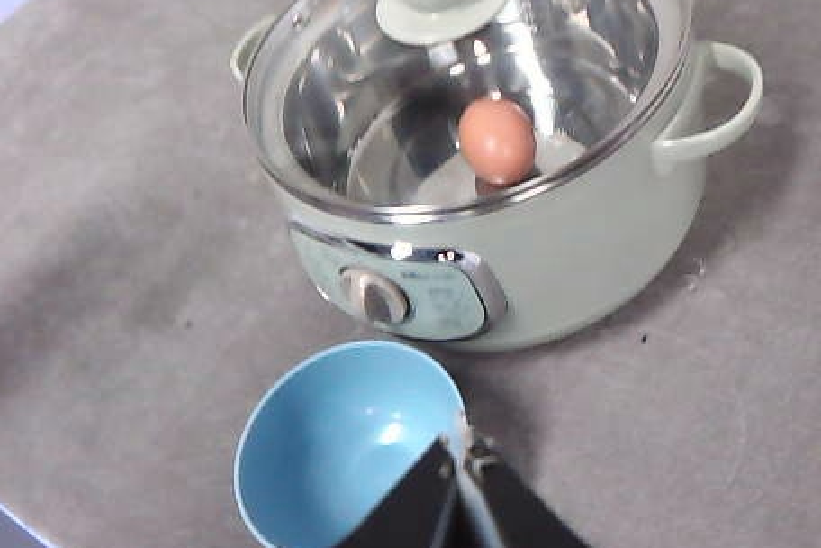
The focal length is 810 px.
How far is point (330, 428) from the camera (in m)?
0.447
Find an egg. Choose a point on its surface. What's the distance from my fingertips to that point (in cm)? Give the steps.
Where the fingertips would meet: pixel (460, 455), depth ~ 13.4 cm
Egg: pixel (496, 134), depth ~ 45.0 cm
Forward = object depth - fingertip depth = 45.0 - 13.4 = 31.6 cm
Right of the fingertips ~ 2.0 cm
Down from the fingertips ~ -11.7 cm
Total distance = sqrt(forward**2 + right**2 + down**2) = sqrt(31.6**2 + 2.0**2 + (-11.7)**2) = 33.8 cm
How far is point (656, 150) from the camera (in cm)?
37.4
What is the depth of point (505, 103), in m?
0.459
